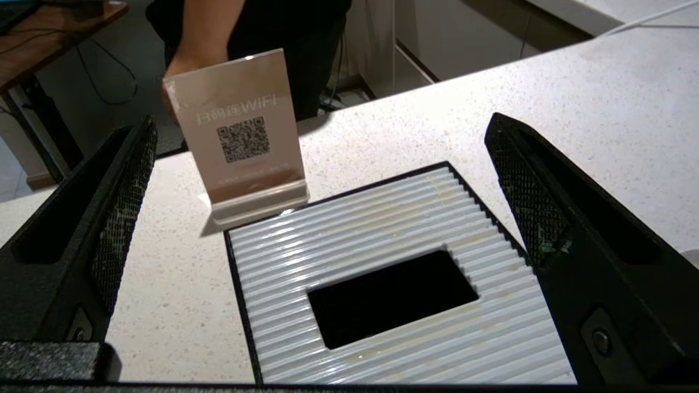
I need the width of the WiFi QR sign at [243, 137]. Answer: 4.3 centimetres.
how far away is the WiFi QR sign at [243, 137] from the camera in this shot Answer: 42.3 centimetres.
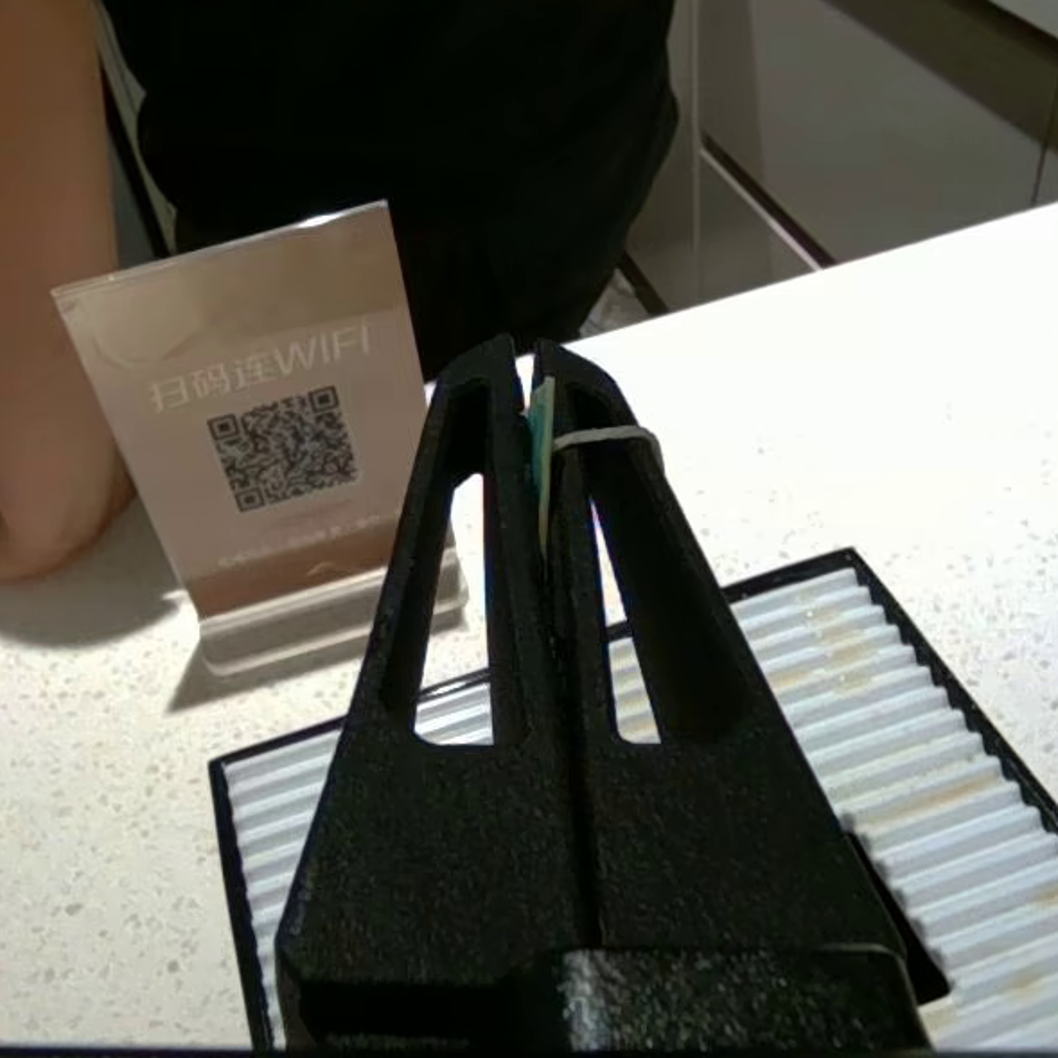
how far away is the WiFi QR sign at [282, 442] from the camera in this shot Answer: 39.7 centimetres.
